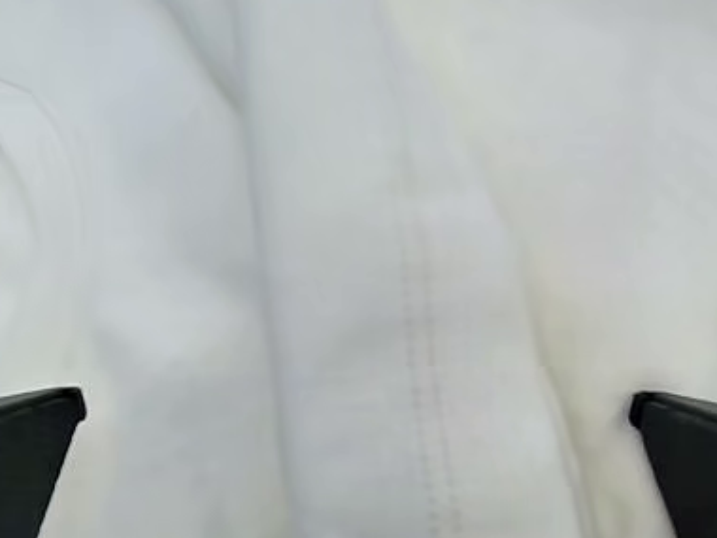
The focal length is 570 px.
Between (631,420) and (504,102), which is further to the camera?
(504,102)

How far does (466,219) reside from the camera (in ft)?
0.31

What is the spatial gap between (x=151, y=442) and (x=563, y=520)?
0.255 feet

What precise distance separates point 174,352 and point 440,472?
0.06 meters

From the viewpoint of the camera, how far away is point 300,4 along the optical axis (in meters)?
0.11

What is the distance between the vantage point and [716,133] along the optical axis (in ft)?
0.33

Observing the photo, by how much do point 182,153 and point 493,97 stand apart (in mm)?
73

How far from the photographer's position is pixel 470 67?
0.12 m

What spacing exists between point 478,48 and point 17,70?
0.13 meters

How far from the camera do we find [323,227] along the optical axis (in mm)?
92

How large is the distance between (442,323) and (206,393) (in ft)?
0.17

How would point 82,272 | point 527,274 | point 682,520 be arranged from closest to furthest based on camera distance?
1. point 682,520
2. point 527,274
3. point 82,272

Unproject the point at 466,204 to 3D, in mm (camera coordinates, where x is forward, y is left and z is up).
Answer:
(96, -18, 10)

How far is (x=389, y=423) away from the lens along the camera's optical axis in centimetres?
8.2

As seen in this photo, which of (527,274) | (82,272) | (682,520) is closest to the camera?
(682,520)

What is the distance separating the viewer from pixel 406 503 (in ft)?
0.26

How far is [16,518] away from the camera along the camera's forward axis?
3.06 inches

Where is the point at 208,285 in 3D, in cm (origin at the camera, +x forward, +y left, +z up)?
(11.5, 3.0, -0.4)

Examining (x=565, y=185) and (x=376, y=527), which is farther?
(x=565, y=185)

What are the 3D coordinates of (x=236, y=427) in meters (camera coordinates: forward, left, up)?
(0.105, 0.023, -0.030)

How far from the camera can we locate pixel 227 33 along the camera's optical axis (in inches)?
5.22

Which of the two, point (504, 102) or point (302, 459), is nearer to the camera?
point (302, 459)

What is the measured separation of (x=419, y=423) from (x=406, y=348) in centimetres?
1.2
